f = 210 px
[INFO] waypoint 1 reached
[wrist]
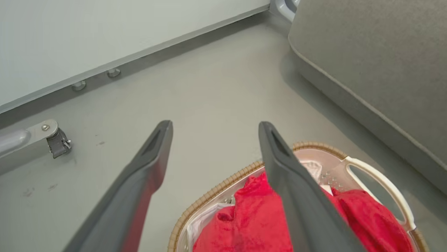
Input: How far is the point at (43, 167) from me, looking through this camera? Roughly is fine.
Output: 46 centimetres
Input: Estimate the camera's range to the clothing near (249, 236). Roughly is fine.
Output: 25 centimetres
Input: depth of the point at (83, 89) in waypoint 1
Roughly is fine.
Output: 59 centimetres
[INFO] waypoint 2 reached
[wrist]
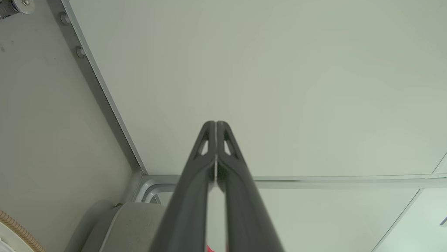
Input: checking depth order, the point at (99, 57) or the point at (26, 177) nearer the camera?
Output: the point at (26, 177)
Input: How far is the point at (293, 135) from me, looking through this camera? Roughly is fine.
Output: 75 centimetres
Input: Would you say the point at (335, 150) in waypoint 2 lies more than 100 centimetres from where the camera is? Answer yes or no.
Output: no
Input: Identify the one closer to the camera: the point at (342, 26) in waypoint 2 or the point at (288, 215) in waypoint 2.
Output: the point at (342, 26) in waypoint 2
